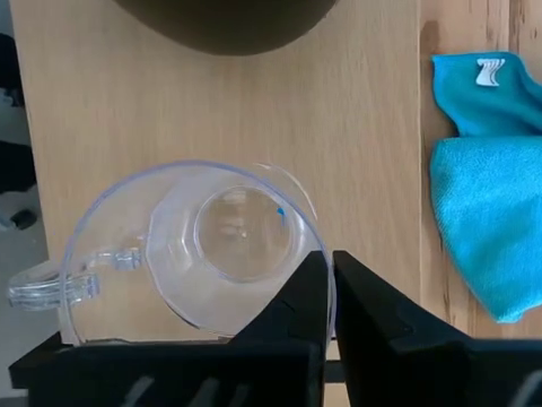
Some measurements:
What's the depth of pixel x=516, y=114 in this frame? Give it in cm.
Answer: Somewhere near 28.9 cm.
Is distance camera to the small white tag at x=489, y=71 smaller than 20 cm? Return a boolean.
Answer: false
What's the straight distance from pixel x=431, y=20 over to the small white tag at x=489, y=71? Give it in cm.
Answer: It comes to 6.5 cm.
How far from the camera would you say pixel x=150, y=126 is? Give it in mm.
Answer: Maybe 188 mm.
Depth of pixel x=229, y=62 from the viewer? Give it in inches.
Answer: Around 7.1 in.
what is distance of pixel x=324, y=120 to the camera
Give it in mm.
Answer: 179 mm from the camera.
